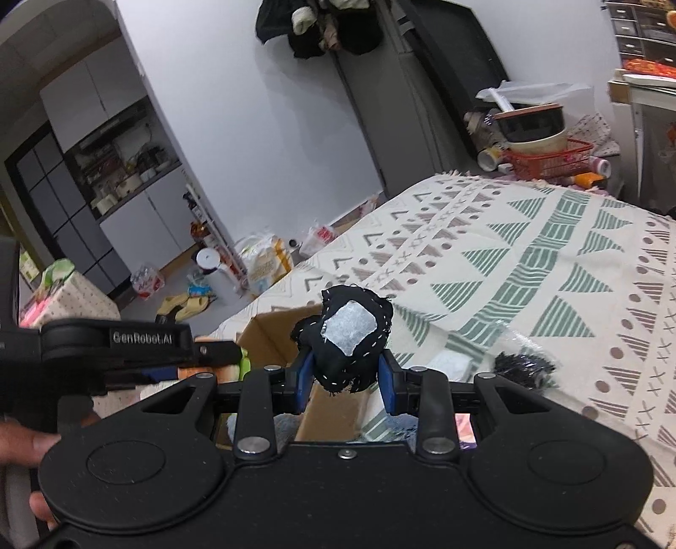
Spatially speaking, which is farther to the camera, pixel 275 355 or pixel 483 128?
pixel 483 128

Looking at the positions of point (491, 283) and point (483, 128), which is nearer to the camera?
point (491, 283)

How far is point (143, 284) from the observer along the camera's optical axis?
2.131 metres

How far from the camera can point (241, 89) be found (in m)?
1.230

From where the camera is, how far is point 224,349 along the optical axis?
18.9cm

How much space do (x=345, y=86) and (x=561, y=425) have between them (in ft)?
5.964

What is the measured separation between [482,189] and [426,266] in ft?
0.824

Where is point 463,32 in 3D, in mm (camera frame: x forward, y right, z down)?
(702, 358, -757)

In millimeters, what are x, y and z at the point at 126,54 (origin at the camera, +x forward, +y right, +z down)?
(1632, -1849, -1873)

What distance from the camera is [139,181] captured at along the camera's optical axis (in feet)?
6.877

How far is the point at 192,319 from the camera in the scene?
1633 millimetres

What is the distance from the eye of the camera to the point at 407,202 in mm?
699

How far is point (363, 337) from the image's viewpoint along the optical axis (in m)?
0.130

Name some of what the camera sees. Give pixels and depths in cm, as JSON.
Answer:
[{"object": "lumpy black fabric pouch", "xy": [344, 338], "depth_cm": 13.0}, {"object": "small white fluffy ball", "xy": [454, 363], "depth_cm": 30.3}]

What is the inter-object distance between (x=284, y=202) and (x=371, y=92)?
0.733 m

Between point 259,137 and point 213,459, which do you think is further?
point 259,137

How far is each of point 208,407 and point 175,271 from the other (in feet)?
8.790

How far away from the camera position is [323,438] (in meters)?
0.247
